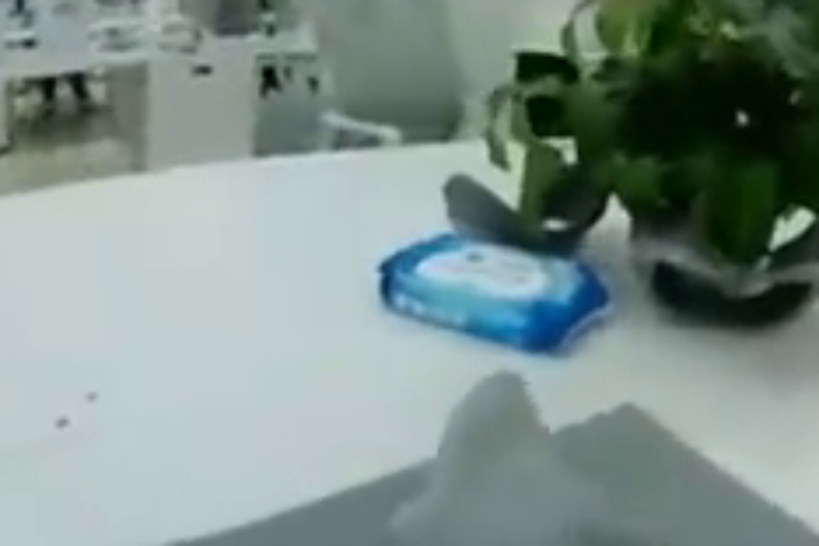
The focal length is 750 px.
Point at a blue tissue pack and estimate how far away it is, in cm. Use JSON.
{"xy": [505, 295], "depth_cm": 56.6}
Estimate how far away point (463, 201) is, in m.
0.681
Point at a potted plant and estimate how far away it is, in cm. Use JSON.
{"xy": [729, 106], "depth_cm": 54.4}
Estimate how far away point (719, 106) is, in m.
0.546
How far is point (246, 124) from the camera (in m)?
2.489
